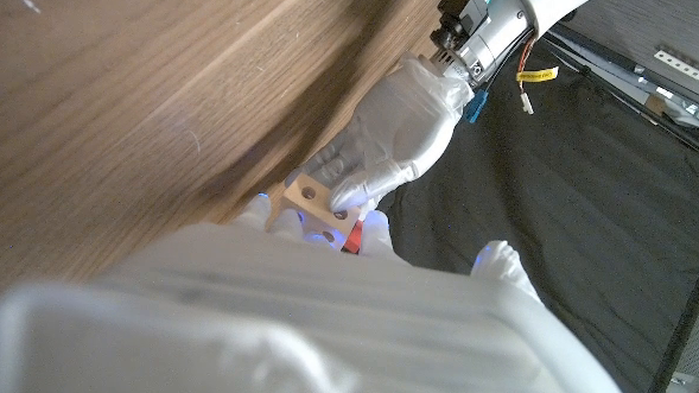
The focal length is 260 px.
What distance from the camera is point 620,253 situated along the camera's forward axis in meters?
0.728

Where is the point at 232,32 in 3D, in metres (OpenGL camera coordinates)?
(-0.076, 0.098, -0.173)

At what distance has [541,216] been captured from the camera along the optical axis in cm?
77.2

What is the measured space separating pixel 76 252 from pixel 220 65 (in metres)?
0.148

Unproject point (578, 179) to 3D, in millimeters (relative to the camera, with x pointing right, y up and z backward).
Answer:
(706, 47, -800)

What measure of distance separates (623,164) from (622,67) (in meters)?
1.402

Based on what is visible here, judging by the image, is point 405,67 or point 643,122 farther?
point 643,122

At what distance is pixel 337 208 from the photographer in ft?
0.811

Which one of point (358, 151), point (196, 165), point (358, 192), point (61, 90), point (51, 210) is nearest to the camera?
point (61, 90)

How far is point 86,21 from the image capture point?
0.119m

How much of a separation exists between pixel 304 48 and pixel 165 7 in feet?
0.362

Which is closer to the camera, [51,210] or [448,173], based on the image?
[51,210]

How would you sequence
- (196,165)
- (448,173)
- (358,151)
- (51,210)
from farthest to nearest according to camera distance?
(448,173), (358,151), (196,165), (51,210)

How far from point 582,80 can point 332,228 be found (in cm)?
113.9

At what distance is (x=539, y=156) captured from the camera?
830 millimetres

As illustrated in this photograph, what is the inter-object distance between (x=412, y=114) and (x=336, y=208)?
0.114 m

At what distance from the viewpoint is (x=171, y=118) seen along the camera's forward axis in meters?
0.174

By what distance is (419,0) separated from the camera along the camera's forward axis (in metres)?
0.336

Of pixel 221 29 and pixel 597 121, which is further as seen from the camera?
pixel 597 121

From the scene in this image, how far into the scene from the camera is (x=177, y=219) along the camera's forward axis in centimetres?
22.9

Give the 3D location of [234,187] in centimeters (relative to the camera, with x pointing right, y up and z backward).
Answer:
(-11.4, 0.9, -26.4)

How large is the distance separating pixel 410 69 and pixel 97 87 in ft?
0.781

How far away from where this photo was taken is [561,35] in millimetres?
1751
